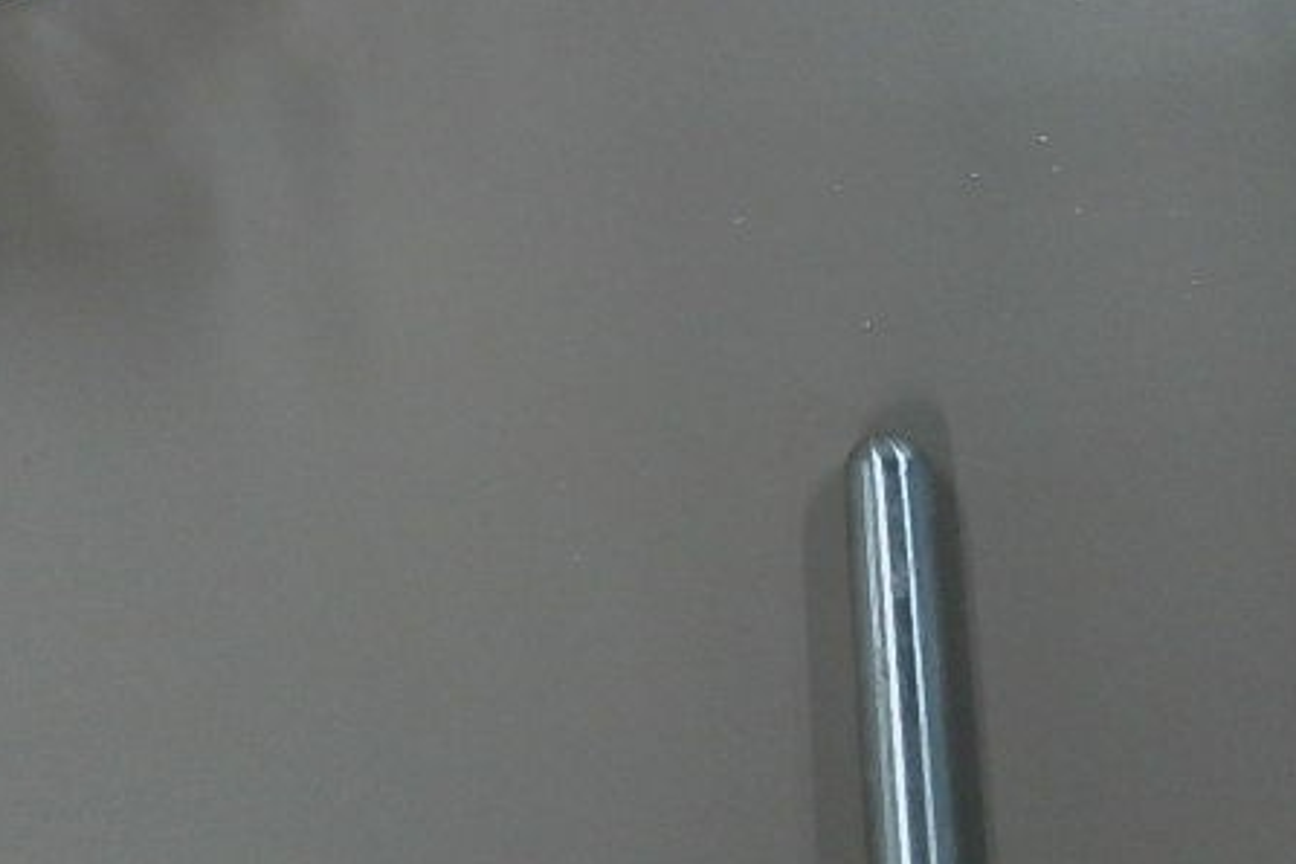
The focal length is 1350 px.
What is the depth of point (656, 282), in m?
0.395
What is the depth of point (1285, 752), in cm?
37.6
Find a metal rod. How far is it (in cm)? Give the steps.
Location: (888, 476)
Edges: (863, 692), (944, 686)
Apparent size = √((944 - 863)² + (692 - 686)²) = 81 px
Physical size ≈ 2.2 cm
Distance from the camera = focal length × physical size / apparent size = 1350 × 2.2 / 81 = 36.7 cm
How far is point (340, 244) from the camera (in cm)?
39.1
